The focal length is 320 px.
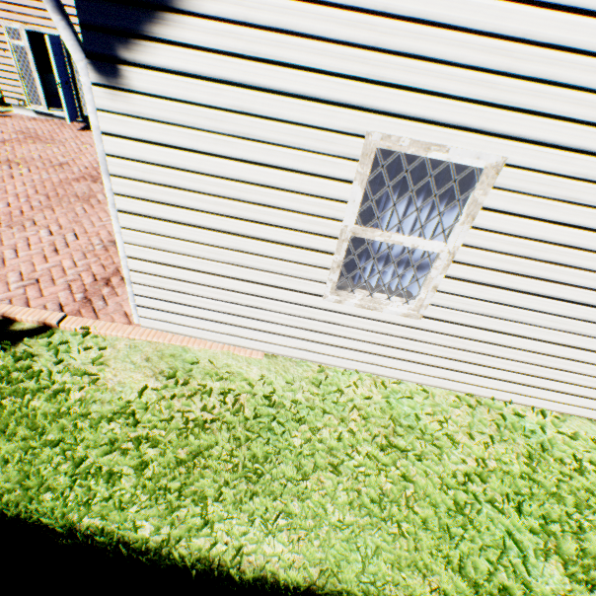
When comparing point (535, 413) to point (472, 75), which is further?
point (535, 413)

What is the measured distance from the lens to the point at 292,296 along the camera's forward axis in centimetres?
332

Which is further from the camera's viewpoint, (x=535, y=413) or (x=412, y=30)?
(x=535, y=413)

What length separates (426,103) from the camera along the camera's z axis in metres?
2.20

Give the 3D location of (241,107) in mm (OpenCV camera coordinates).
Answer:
(-419, -1404, 2343)

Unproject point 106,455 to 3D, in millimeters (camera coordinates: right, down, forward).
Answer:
(-1585, 1301, 2559)

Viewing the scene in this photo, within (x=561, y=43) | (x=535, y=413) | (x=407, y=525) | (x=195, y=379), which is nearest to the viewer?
(x=561, y=43)

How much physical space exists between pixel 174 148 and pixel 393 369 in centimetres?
322

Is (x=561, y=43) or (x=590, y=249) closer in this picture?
(x=561, y=43)

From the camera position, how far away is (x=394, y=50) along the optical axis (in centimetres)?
206

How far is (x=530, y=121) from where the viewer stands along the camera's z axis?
2.19 meters

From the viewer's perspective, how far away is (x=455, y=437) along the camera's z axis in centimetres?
327

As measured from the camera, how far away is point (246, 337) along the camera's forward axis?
12.4 feet

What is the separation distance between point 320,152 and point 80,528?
329cm

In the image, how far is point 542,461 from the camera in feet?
10.6

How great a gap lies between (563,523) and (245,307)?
350 cm

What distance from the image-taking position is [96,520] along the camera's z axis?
7.43 feet

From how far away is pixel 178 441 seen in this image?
8.79 feet

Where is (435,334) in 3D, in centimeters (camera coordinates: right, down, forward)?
(147, 39, 339)

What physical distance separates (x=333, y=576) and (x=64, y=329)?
3844 millimetres

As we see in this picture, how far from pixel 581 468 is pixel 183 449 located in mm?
3966

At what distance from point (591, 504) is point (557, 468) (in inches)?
13.9

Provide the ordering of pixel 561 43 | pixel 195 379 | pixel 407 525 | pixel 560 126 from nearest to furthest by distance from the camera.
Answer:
pixel 561 43
pixel 560 126
pixel 407 525
pixel 195 379
